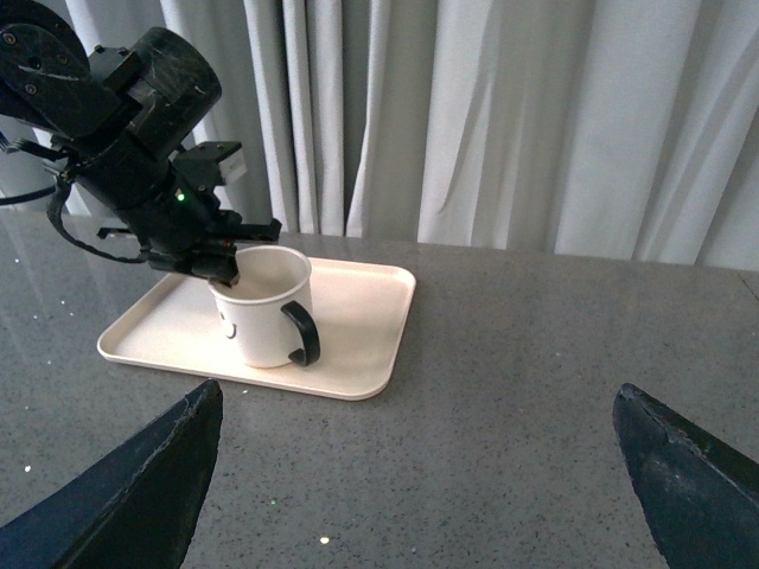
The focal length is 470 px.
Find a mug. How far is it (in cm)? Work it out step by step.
Pixel: (265, 311)
Opposite edges: (219, 312), (311, 302)
Apparent size = √((311 - 219)² + (312 - 302)²) = 93 px
Real size ≈ 8.2 cm
Distance from the camera = focal length × real size / apparent size = 470 × 8.2 / 93 = 41.4 cm
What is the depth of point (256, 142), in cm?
67.9
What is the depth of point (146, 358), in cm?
47.0
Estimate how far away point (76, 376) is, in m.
0.45
